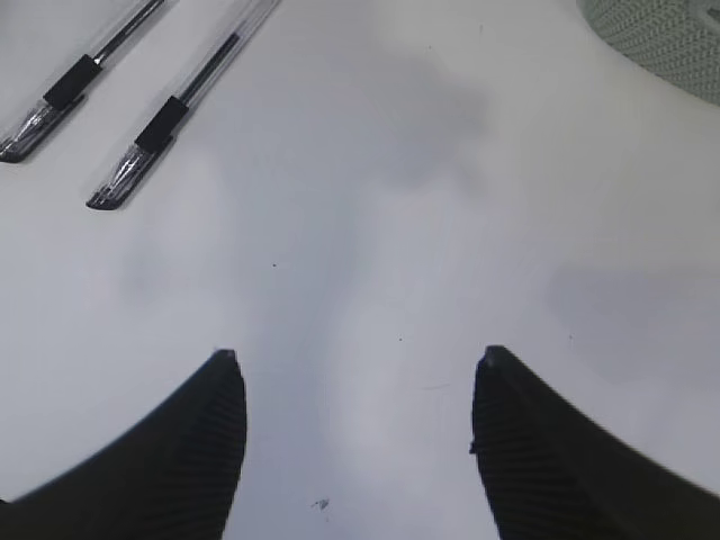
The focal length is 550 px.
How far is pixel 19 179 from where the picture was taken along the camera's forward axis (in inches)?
10.90

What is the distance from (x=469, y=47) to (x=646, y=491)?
0.26m

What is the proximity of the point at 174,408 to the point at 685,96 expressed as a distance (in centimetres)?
30.6

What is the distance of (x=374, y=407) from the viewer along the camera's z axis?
0.29 metres

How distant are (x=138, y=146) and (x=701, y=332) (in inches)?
12.14

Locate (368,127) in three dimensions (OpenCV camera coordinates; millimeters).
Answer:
(3, -63, 286)

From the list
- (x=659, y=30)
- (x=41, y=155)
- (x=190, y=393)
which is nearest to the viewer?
(x=190, y=393)

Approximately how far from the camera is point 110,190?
27.3cm

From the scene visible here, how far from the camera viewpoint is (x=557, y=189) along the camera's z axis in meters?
0.29

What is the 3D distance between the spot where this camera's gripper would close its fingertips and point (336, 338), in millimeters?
169

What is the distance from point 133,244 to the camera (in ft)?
0.92

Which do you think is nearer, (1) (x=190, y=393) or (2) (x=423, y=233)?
(1) (x=190, y=393)

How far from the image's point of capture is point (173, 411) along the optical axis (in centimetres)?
9.0

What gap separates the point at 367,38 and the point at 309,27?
0.03 meters

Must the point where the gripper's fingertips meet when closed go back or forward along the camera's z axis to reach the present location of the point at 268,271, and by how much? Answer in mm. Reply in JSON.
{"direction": "forward", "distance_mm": 164}

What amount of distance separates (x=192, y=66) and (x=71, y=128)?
0.222 ft

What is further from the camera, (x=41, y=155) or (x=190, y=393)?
(x=41, y=155)

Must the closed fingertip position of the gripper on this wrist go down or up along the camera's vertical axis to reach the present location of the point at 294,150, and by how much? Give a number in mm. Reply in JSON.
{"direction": "up", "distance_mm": 76}

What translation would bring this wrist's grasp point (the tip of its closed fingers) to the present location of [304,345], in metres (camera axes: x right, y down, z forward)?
(-0.029, 0.025, 0.166)

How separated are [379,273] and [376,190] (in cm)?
4.4

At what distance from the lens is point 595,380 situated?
29.7 cm

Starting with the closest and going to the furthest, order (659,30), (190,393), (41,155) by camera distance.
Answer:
(190,393), (659,30), (41,155)

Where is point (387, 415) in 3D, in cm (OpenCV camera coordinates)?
(1.3, 8.8, 29.1)

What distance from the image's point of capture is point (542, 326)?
0.29 metres

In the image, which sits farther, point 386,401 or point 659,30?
point 386,401

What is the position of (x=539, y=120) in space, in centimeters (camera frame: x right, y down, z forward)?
(9.3, -6.7, 29.1)

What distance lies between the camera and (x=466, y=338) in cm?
29.3
